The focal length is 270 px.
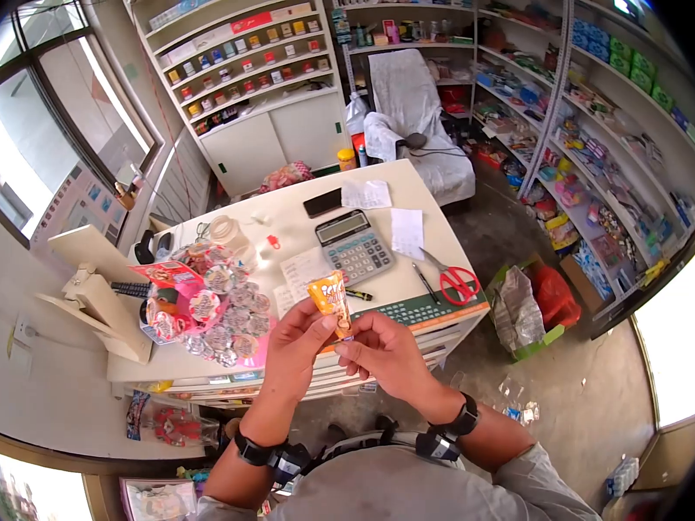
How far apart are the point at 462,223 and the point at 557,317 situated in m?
1.162

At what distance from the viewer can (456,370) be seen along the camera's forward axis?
1.383m

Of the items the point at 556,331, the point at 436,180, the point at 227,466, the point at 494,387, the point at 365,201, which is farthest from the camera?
the point at 436,180

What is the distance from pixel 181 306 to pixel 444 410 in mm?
438

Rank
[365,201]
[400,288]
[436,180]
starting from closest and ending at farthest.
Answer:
[400,288] → [365,201] → [436,180]

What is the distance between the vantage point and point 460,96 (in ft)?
7.253

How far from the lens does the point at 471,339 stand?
143.1 centimetres

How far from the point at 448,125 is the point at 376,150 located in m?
0.800

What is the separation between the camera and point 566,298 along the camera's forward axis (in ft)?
3.542

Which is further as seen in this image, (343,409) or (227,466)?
(343,409)

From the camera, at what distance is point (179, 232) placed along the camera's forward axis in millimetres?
862

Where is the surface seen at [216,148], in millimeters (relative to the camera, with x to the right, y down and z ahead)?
(-1089, -963, 1937)

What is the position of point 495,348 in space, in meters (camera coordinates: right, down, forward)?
(0.901, 0.521, 1.384)

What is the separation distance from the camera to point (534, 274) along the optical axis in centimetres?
134.1

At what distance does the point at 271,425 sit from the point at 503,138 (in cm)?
266.7

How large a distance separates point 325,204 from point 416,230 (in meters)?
0.286

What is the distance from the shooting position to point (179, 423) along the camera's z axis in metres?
0.958

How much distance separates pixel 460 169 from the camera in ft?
5.524

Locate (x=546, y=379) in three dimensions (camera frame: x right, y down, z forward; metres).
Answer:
(1.286, 0.736, 1.230)

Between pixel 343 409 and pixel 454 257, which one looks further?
pixel 343 409

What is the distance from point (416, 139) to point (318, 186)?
4.485ft

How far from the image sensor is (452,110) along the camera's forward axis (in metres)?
2.406

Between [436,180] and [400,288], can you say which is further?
[436,180]
